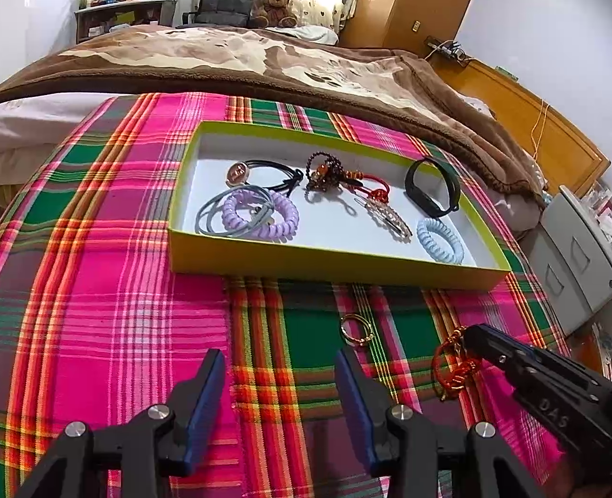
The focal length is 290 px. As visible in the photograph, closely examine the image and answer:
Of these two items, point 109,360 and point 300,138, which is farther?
point 300,138

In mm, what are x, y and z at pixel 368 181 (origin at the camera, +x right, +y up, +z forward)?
(65, 71, 295)

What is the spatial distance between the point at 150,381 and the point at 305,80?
2.834ft

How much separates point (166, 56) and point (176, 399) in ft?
2.936

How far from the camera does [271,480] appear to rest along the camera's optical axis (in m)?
0.101

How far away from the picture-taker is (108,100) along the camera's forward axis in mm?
302

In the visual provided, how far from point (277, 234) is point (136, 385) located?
12.8cm

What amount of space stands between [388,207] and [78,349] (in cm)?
25.7

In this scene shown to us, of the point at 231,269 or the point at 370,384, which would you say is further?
the point at 231,269

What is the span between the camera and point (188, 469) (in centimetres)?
5.5

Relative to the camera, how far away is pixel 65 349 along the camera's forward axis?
106 mm

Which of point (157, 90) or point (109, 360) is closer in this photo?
point (109, 360)

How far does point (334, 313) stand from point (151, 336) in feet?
0.354

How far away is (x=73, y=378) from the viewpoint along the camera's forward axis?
9.9 cm

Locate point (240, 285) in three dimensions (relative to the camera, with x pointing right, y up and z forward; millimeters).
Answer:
(-39, -21, 168)

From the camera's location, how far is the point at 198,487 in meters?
0.089

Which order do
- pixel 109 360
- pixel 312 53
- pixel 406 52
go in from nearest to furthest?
1. pixel 109 360
2. pixel 312 53
3. pixel 406 52

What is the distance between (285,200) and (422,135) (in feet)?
1.657

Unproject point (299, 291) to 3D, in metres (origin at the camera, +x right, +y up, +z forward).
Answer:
(-0.004, -0.026, 0.179)

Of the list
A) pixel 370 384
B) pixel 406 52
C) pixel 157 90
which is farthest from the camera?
pixel 406 52

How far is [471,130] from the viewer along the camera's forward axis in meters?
0.880

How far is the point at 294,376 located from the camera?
141mm

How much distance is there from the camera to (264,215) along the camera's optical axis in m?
0.187
